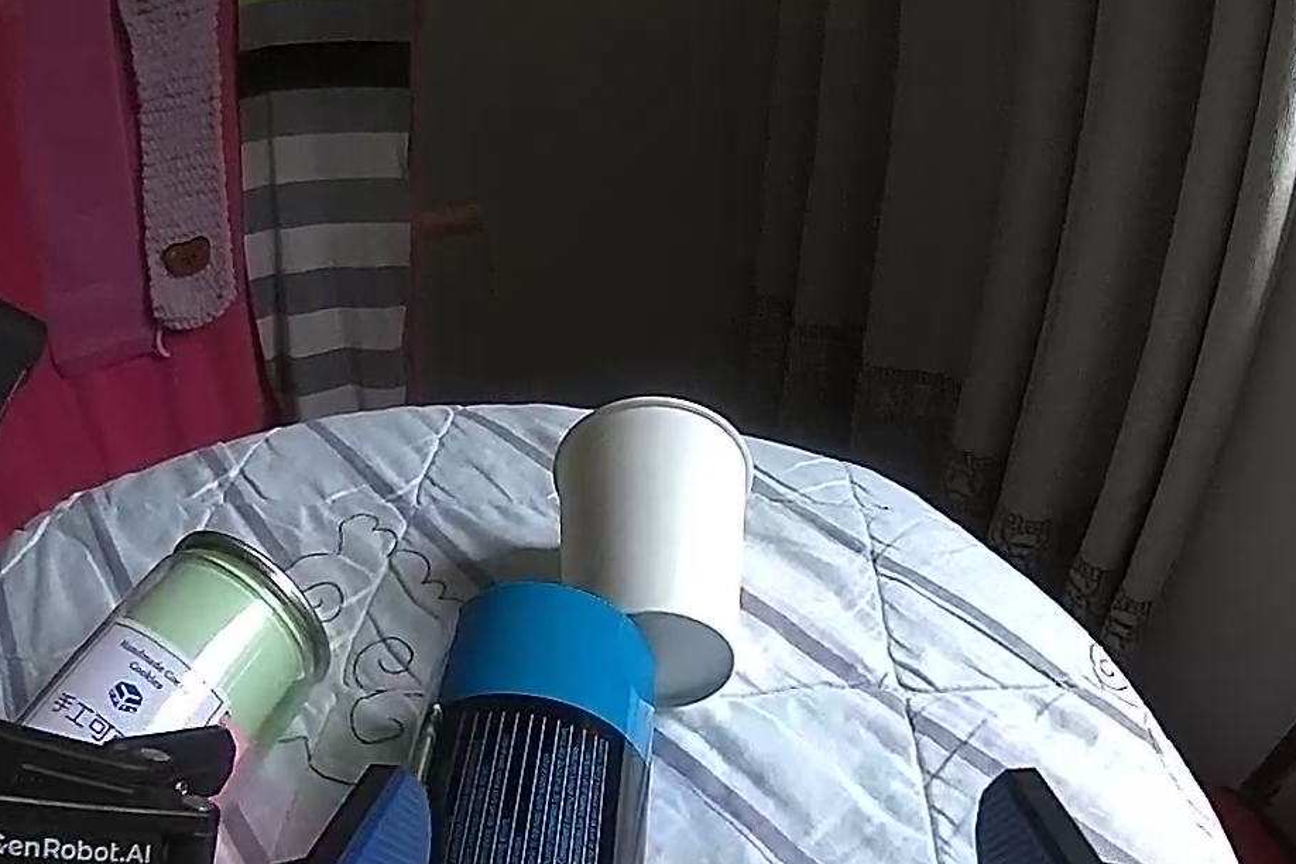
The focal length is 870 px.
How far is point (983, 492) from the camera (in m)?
0.88
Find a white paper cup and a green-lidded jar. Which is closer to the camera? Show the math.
White paper cup: pixel (655, 477), depth ≈ 27.7 cm
Green-lidded jar: pixel (216, 637), depth ≈ 22.1 cm
Depths: 22.1 < 27.7
Closer: green-lidded jar
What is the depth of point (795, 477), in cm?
38.9
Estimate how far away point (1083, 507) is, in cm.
77.2
